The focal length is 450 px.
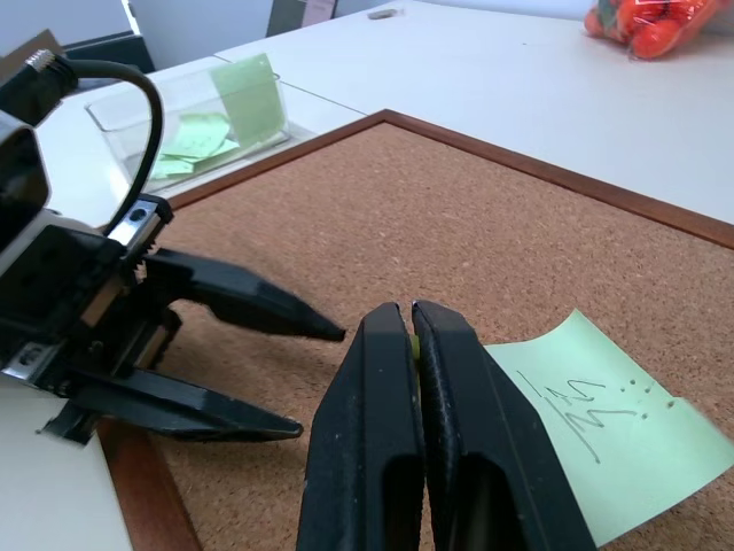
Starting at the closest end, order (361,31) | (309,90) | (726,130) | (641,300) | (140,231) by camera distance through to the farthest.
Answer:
(140,231) < (641,300) < (726,130) < (309,90) < (361,31)

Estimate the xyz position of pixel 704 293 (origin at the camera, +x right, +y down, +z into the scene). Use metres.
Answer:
(0.150, 0.008, 0.192)

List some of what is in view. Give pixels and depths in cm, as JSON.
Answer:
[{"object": "pale green paper note", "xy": [596, 425], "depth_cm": 14.2}]

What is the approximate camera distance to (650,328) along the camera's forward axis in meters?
0.181

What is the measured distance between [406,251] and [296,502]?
135 mm

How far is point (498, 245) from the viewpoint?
0.769 feet

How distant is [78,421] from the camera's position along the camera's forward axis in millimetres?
154

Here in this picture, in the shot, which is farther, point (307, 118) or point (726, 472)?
point (307, 118)

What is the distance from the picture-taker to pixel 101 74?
149 mm

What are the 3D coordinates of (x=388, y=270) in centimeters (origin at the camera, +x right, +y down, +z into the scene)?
(1.5, -0.2, 22.9)

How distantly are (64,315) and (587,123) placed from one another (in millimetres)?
368

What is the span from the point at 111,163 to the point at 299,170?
209 mm

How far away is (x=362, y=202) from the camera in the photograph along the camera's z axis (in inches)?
11.12

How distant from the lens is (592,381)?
159mm

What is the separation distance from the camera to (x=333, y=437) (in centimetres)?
6.2

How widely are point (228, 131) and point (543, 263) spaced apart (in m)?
0.278

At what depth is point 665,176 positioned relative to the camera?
0.280 metres

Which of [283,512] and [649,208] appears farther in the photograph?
[649,208]
